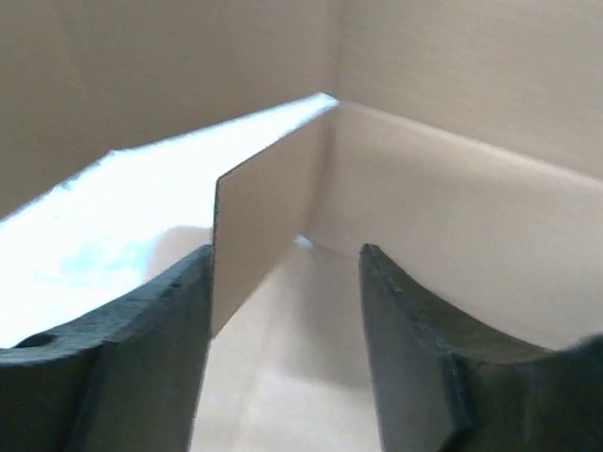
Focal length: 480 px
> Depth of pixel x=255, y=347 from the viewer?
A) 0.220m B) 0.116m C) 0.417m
A
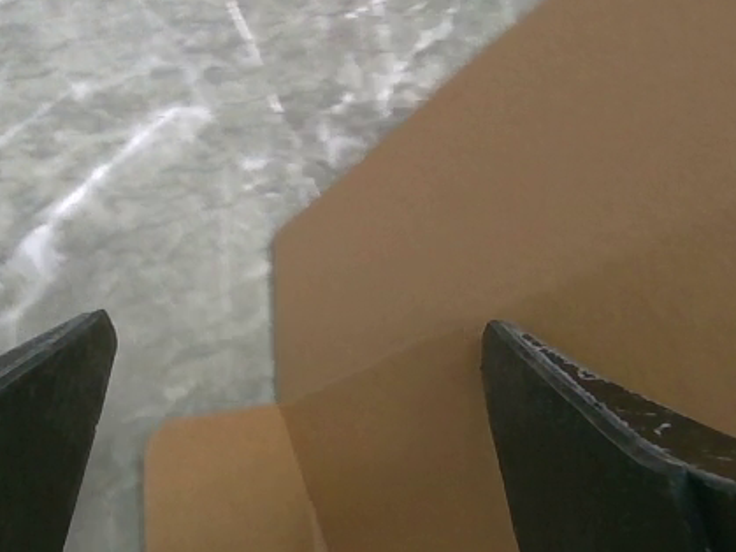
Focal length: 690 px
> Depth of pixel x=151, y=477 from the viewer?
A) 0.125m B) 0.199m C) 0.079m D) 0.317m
B
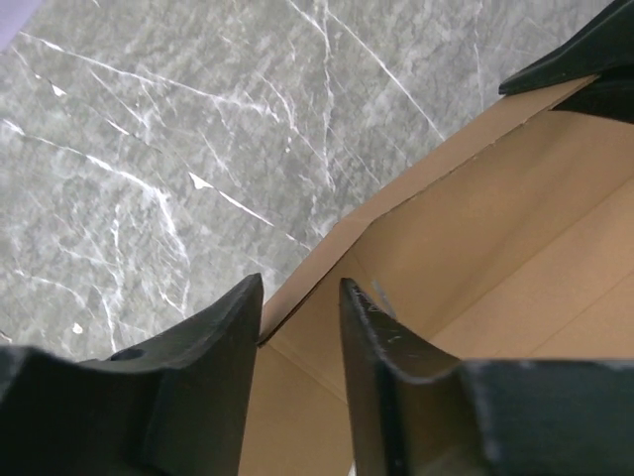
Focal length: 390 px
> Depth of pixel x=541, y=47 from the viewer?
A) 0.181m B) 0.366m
B
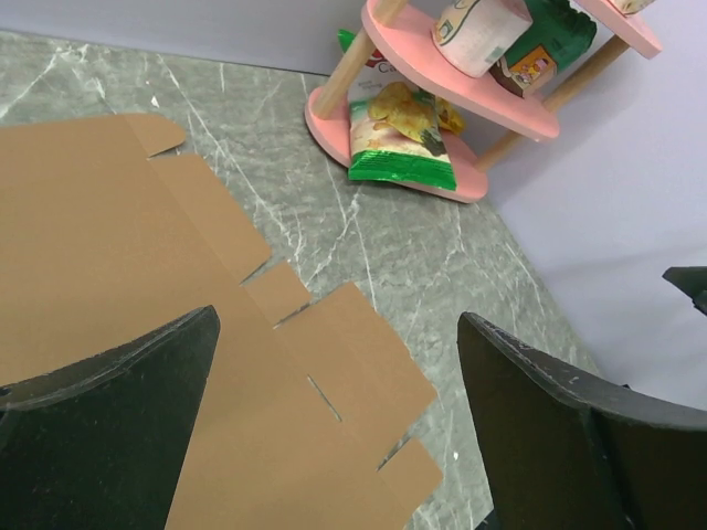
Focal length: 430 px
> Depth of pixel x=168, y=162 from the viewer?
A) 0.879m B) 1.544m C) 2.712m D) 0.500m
D
